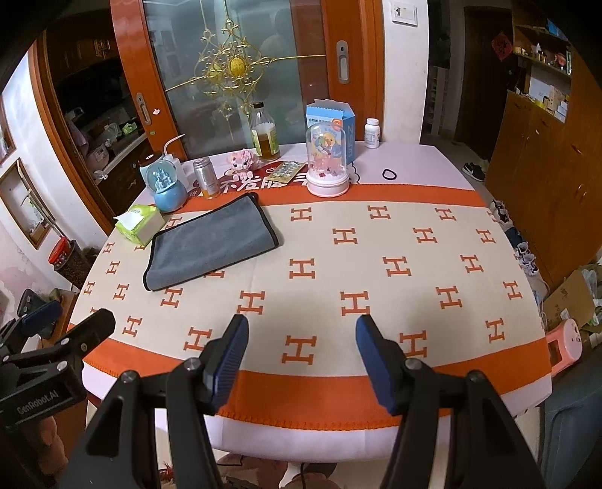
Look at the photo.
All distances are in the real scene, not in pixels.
Input: The spot at pixel 122,237 and the spot at pixel 174,281: distance?
Output: Approx. 34.7 cm
Input: The spot at pixel 114,340 and the spot at pixel 254,222: distance?
Output: Approx. 40.9 cm
Input: The spot at pixel 374,279 and the spot at pixel 430,144: distance?
Output: Approx. 288.3 cm
Input: Quick one: depth of the spot at pixel 122,237?
Output: Approx. 54.8 cm
Input: Camera-to-spot at pixel 174,281 range?
Output: Approx. 40.8 cm
